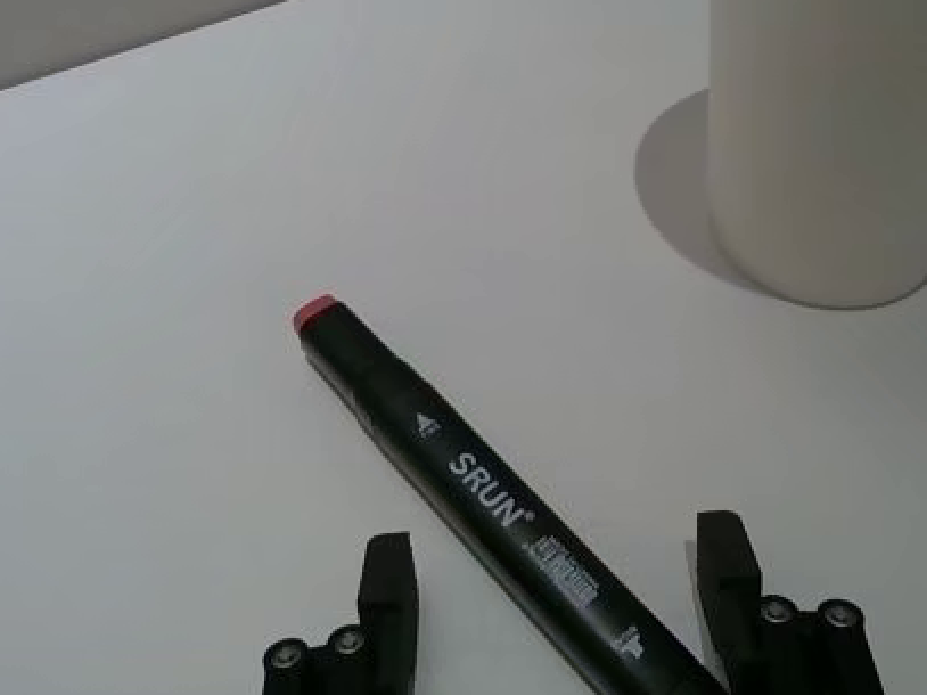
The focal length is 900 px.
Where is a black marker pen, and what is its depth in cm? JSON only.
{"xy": [495, 520], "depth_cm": 17.1}
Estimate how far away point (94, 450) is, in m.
0.21
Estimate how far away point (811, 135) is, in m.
0.18
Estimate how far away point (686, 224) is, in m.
0.25
